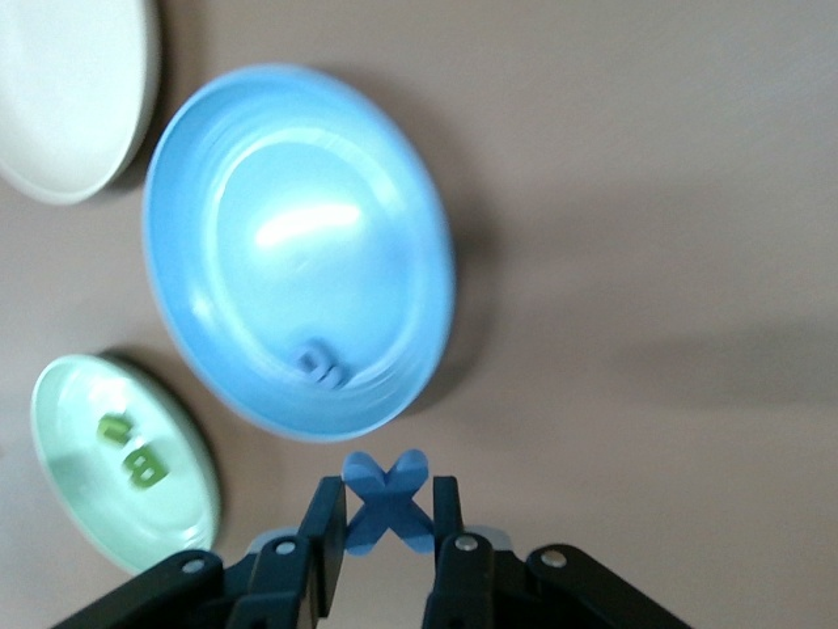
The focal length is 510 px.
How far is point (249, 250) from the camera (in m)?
0.298
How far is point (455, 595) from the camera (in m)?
0.092
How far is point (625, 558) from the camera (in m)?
0.258
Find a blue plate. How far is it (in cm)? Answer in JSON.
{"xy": [301, 261], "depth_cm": 28.7}
